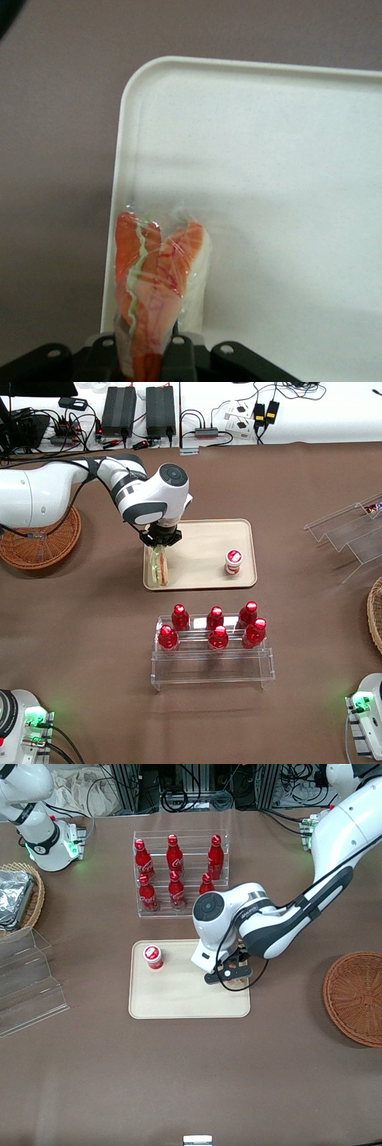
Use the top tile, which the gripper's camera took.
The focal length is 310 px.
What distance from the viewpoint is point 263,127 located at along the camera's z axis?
211 mm

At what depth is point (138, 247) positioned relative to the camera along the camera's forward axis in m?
0.156

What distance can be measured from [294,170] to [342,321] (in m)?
0.110

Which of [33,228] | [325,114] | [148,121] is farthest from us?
[33,228]

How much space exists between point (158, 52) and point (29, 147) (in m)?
0.127

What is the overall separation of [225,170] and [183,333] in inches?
4.78

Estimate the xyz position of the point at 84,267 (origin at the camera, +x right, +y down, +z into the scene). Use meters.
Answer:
(-0.086, 0.062, 0.247)

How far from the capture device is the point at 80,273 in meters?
0.248

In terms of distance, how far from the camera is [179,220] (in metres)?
0.227

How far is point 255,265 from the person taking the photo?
21.9 cm

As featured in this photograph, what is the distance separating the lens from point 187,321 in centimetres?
19.5

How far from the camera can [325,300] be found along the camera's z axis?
213 mm

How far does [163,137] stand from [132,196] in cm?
5.0

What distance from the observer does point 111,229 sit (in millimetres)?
231

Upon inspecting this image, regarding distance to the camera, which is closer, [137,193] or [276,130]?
[276,130]

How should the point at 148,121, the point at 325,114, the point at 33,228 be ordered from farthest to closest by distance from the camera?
the point at 33,228, the point at 148,121, the point at 325,114

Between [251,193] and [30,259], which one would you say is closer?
[251,193]

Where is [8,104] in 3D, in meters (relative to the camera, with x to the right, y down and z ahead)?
(-0.147, -0.070, 0.248)

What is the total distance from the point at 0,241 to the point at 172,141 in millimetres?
172

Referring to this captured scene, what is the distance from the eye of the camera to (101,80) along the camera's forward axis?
0.232m

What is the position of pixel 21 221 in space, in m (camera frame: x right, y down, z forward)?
(-0.141, 0.025, 0.254)

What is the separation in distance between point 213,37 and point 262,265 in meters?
0.163
